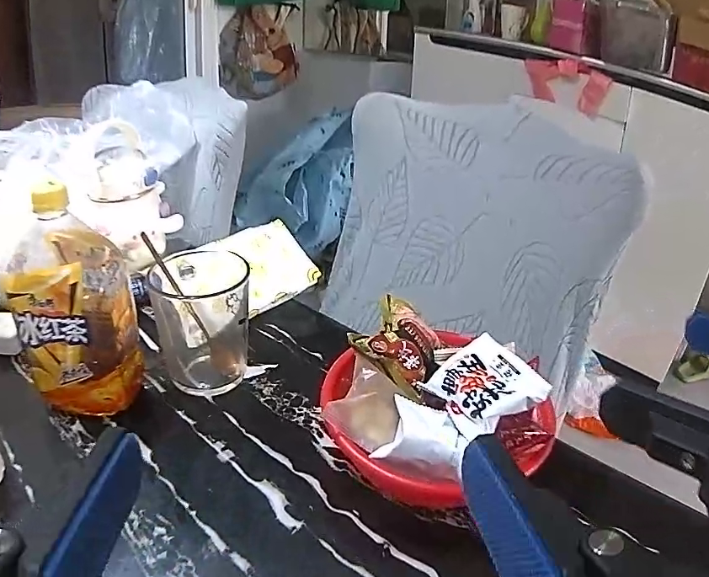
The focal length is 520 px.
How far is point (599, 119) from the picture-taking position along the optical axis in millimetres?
1370

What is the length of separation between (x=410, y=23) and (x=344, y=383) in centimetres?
282.0

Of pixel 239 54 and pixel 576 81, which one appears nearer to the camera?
pixel 576 81

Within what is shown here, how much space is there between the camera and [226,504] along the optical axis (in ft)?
1.103

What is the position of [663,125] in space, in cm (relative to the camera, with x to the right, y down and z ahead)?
(91.2, -47.0, 126.2)

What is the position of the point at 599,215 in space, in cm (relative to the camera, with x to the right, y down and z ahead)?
(30.7, -9.1, 58.9)

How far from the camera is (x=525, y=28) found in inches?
57.98

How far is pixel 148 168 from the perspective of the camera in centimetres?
51.7

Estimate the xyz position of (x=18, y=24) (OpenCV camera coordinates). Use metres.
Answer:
(-2.326, -1.920, 2.755)

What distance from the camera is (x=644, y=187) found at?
1.771 feet

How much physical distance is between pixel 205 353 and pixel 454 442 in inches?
8.37

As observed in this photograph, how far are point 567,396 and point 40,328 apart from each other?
0.613m

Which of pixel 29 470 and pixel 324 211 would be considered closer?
pixel 29 470

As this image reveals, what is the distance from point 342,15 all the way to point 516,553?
2578 millimetres

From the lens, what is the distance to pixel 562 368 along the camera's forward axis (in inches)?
24.75

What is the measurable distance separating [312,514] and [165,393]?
17.8 cm

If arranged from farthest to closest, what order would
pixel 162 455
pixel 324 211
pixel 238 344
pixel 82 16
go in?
pixel 82 16 → pixel 324 211 → pixel 238 344 → pixel 162 455

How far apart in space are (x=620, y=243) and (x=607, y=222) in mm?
29

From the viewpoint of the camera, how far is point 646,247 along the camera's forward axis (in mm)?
1439

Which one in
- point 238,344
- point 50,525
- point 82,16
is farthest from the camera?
point 82,16

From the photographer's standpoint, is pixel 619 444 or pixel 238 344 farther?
pixel 619 444

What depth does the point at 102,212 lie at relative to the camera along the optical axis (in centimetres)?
50.4

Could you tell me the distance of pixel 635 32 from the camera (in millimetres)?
1180
